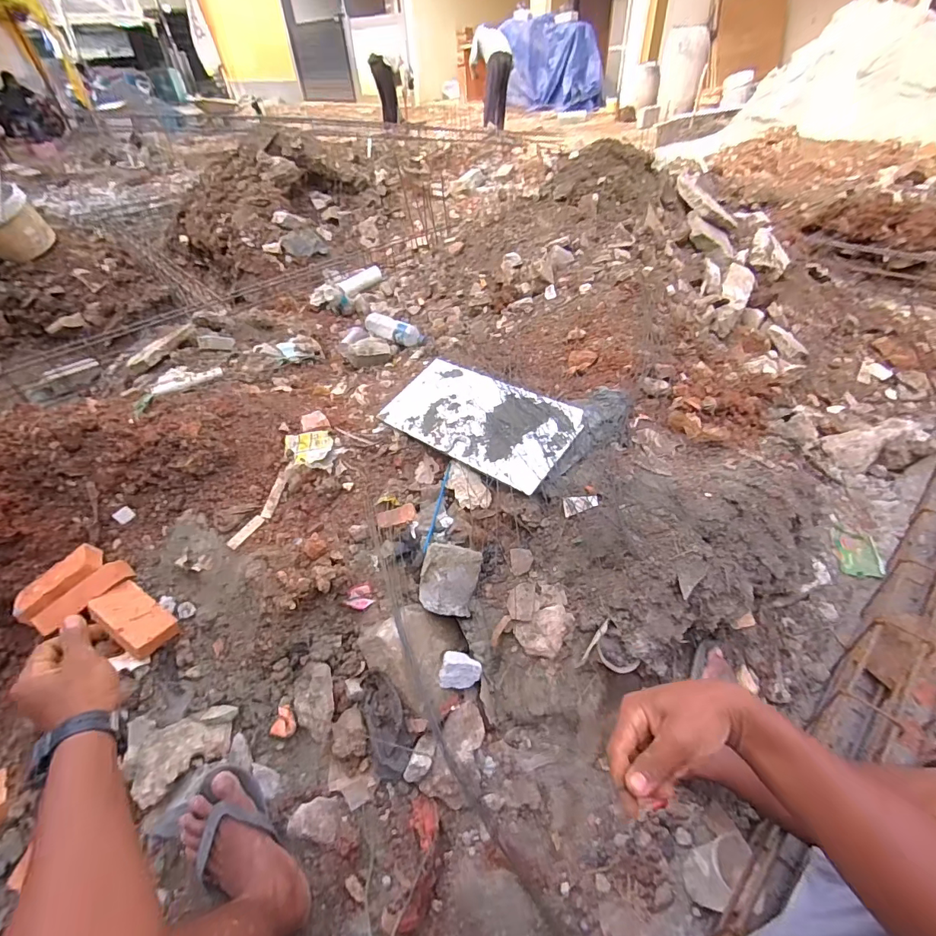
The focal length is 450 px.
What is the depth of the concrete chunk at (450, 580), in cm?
89.0
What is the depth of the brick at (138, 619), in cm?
86.1
